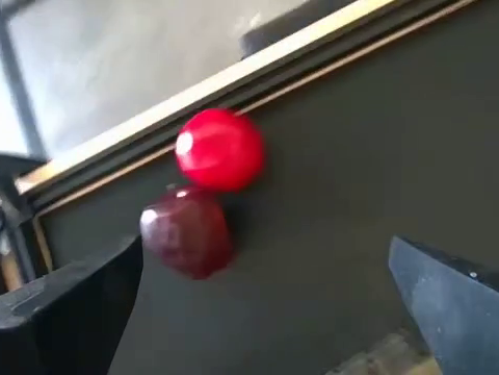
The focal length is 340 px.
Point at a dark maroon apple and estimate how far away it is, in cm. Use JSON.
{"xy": [183, 222], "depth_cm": 25.7}
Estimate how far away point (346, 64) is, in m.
0.29
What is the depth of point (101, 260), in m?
0.08
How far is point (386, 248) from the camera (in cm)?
27.6
